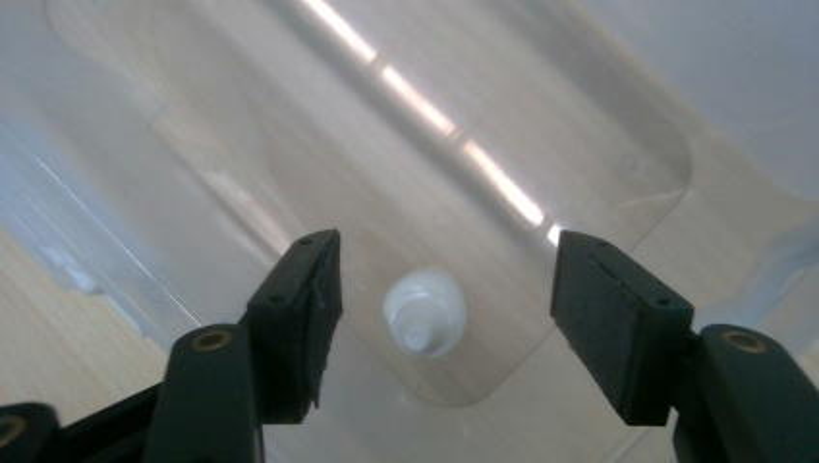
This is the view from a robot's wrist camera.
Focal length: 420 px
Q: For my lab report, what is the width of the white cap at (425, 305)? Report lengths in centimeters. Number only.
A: 4
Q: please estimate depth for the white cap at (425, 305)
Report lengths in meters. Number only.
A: 0.20
